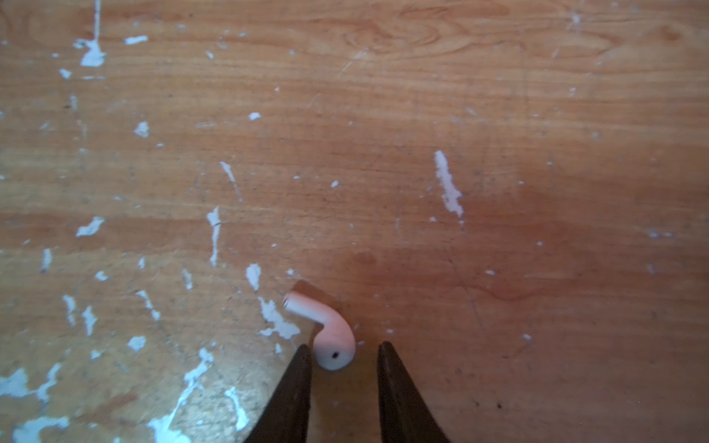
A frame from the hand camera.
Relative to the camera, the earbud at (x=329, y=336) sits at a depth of 10 cm.
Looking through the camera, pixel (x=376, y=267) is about 10 cm away.
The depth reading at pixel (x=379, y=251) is 11 cm.
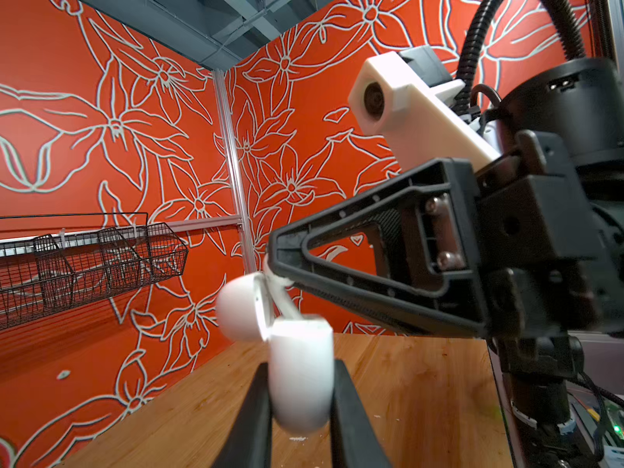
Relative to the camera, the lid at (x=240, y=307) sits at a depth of 9 cm.
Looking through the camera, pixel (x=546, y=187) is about 9 cm away.
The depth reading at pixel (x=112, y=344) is 60 cm.
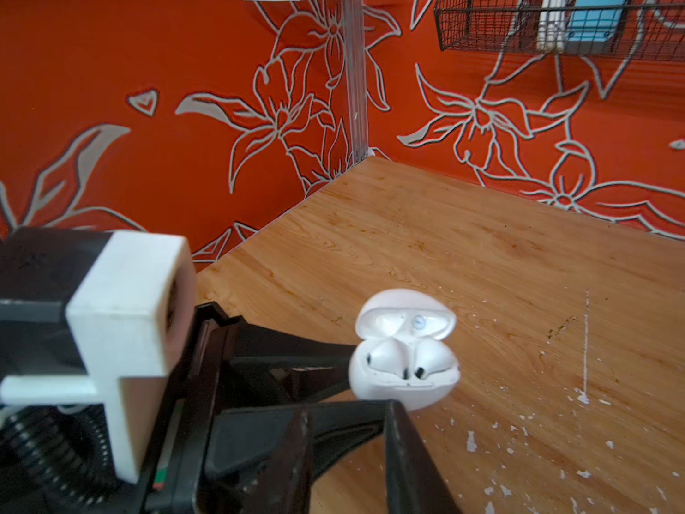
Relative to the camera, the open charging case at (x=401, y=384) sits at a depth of 13 cm.
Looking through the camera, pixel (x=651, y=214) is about 54 cm away.
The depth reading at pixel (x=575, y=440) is 32 cm.
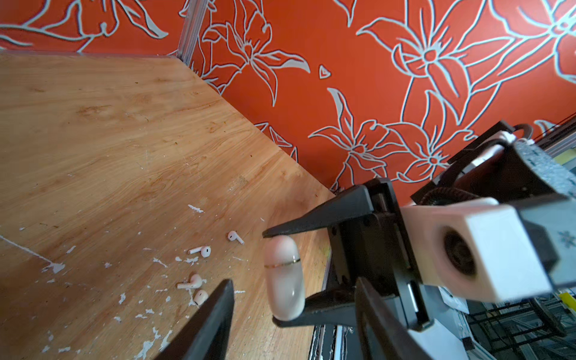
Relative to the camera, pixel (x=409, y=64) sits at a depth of 56 cm.
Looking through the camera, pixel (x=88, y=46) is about 48 cm away.
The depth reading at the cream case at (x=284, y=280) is 11 cm.
